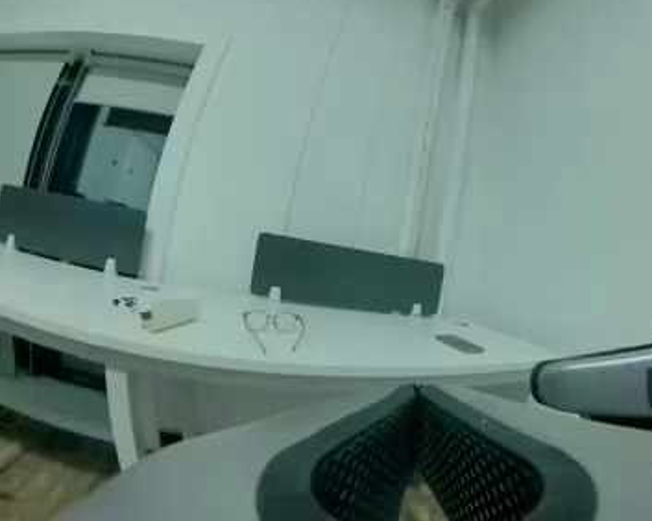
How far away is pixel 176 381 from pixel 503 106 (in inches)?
82.96

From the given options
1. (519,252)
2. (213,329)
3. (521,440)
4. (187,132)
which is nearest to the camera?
(521,440)

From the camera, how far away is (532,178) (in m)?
0.985

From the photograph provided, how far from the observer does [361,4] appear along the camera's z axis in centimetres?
122.3

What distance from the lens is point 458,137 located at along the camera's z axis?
1274 mm

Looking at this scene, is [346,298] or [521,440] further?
[346,298]

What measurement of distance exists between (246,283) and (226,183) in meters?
0.423

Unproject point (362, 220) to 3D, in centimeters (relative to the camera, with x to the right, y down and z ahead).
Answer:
(16.5, -18.3, 127.8)

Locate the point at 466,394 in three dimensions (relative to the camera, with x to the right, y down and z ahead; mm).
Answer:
(50, 52, 91)

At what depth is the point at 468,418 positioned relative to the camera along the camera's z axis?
0.074 meters

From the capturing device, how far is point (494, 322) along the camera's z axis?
1.106m

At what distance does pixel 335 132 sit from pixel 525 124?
948 millimetres

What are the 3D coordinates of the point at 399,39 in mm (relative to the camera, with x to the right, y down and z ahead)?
(331, -1228, 1265)

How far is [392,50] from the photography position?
126.2cm

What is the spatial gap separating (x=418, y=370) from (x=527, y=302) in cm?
71.8

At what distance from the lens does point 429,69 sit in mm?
1273

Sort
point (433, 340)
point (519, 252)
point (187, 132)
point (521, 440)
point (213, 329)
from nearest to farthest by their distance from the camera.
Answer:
point (521, 440) → point (213, 329) → point (433, 340) → point (519, 252) → point (187, 132)

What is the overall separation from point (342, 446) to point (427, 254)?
1.321 m

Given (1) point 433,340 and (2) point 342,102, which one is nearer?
(1) point 433,340

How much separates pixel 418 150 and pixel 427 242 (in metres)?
0.467

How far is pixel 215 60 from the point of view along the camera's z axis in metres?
1.131

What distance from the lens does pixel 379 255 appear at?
1158 mm

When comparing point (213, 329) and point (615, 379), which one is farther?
point (213, 329)
